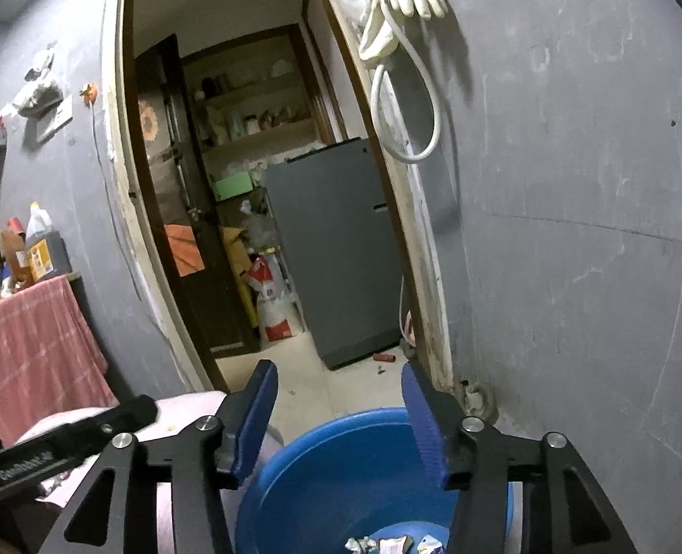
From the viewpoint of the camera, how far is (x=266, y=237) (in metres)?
1.68

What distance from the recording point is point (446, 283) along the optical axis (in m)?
0.78

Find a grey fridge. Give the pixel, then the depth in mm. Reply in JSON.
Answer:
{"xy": [338, 248], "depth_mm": 1097}

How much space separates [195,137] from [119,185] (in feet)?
3.20

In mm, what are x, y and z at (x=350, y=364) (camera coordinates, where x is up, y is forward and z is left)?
(-374, 1228, -41)

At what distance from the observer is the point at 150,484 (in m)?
0.06

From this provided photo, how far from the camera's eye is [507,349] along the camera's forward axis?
0.66m

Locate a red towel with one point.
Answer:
[39,354]

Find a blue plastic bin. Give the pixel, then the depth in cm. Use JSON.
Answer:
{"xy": [338, 480], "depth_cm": 33.1}

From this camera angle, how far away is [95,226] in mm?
590

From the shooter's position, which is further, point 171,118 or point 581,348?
point 171,118

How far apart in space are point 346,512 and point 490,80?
0.78 meters

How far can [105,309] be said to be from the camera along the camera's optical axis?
634 millimetres

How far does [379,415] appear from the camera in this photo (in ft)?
1.08

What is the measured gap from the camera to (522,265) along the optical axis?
0.54 metres

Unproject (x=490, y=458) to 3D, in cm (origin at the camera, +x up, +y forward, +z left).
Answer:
(-4.7, 6.0, -4.0)

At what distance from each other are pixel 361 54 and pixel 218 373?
3.214ft

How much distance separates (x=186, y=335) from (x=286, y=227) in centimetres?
51.1

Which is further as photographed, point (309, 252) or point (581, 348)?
point (309, 252)

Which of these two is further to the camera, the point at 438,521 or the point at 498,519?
the point at 438,521
